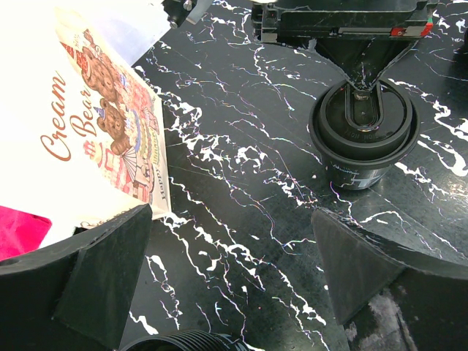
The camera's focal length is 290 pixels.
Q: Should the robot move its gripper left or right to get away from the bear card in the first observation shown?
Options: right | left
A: right
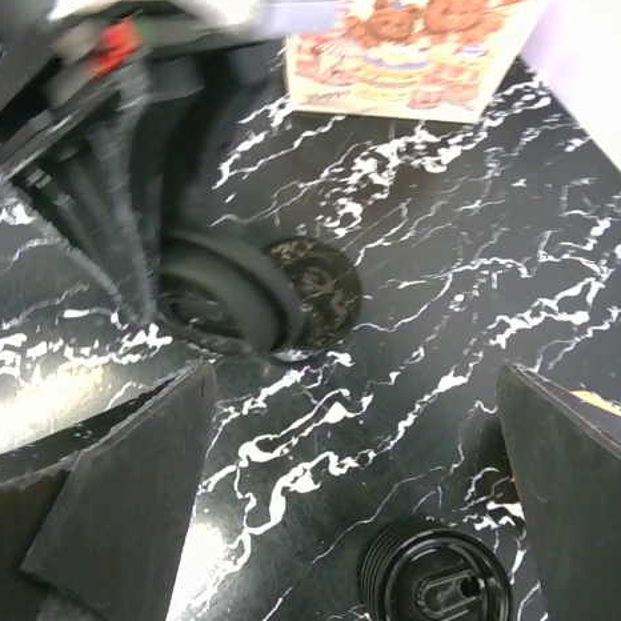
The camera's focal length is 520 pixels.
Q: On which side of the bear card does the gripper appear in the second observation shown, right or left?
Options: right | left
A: left
